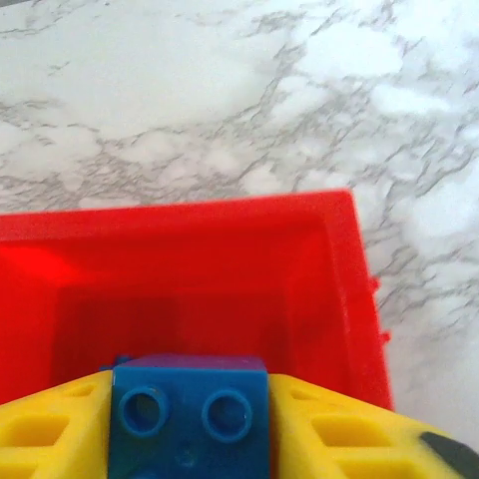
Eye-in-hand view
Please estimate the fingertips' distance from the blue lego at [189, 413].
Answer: 15 millimeters.
